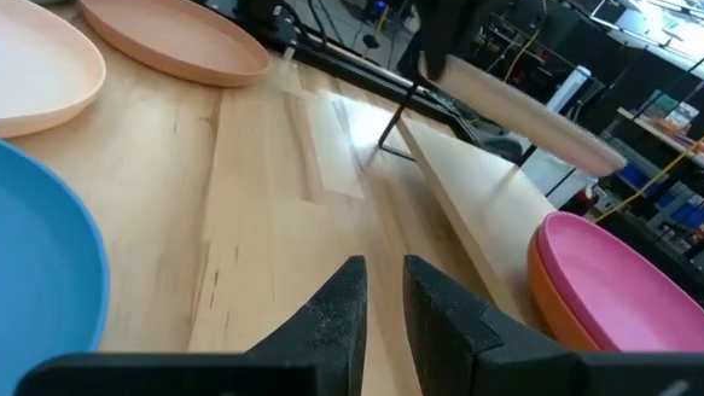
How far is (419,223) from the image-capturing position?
364 millimetres

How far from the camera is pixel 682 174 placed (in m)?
2.46

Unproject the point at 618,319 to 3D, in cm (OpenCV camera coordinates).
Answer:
(18.3, 8.3, 26.5)

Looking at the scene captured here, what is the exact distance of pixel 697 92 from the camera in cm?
346.0

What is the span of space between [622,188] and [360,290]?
13.926 feet

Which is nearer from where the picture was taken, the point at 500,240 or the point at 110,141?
the point at 110,141

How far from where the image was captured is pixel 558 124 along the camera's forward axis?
259 millimetres

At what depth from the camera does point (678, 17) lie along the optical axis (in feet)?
11.49

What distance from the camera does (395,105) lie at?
0.63m

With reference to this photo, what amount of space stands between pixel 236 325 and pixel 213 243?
0.06 meters

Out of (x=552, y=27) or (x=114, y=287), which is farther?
(x=552, y=27)

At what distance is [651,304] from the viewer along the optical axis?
11.34 inches

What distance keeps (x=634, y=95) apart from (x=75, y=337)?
15.579 feet

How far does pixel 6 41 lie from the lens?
276 millimetres

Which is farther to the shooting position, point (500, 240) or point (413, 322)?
point (500, 240)

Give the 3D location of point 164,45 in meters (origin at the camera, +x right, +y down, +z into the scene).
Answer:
(-0.187, -0.153, 0.391)

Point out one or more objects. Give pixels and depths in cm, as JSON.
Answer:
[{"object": "orange plate", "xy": [568, 321], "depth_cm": 20.2}]

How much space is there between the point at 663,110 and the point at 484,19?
4437mm
